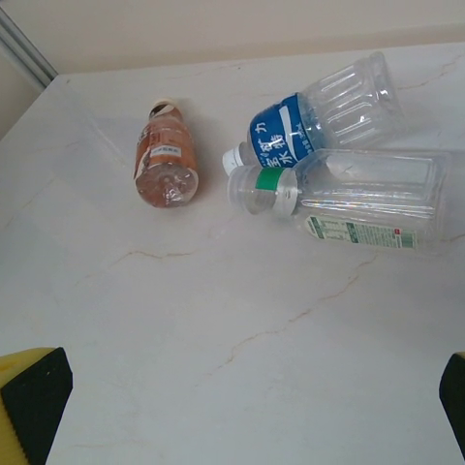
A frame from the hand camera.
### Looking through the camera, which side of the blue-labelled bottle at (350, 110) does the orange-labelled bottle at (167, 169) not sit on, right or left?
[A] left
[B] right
B

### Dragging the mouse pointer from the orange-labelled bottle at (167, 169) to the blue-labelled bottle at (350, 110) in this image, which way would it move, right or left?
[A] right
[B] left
A

